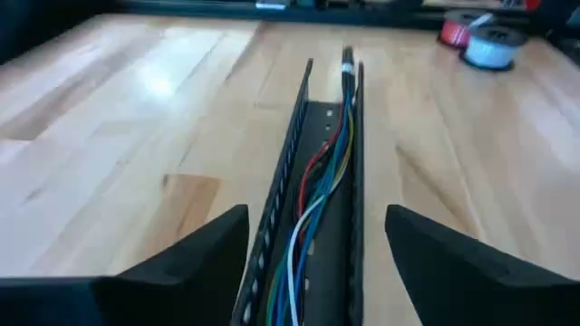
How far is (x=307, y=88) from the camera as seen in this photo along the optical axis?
12.97 inches

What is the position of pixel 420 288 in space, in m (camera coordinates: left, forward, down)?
(-0.037, 0.084, 0.035)

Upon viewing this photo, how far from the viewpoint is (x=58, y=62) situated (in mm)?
385

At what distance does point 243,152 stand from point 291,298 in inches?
5.26

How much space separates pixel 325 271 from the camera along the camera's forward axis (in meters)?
0.181

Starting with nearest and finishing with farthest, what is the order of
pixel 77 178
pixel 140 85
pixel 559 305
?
pixel 559 305
pixel 77 178
pixel 140 85

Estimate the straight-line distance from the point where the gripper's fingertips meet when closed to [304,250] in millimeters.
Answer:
85

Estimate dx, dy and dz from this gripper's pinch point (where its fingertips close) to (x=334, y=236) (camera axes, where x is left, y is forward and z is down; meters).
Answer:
(-0.018, 0.088, 0.029)

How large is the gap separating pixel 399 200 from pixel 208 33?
1.269ft

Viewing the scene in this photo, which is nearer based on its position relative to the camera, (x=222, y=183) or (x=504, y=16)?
(x=222, y=183)

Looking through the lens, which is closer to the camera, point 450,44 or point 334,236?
point 334,236

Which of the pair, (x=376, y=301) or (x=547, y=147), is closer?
(x=376, y=301)

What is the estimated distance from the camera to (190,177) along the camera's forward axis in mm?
238

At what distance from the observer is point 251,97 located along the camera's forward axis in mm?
321

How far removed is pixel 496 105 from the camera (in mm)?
313

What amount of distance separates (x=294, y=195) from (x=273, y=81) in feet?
0.571

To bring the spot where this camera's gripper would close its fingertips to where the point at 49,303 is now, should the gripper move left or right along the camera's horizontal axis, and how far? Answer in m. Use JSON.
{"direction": "left", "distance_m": 0.039}

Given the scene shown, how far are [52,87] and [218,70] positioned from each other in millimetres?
193

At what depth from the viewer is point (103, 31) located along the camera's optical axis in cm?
46.4

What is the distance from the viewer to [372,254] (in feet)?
0.623

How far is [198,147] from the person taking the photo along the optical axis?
26.3 cm

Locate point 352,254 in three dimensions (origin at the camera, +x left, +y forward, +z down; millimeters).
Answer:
(-38, 183, 55)

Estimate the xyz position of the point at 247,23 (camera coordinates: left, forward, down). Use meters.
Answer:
(0.074, 0.482, -0.234)

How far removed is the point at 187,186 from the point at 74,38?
389 millimetres

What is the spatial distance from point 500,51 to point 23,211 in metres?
0.507

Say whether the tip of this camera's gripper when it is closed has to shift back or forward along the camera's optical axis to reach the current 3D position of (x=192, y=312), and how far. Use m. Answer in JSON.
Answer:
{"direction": "back", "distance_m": 0.050}

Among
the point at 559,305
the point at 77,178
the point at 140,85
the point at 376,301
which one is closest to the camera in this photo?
the point at 559,305
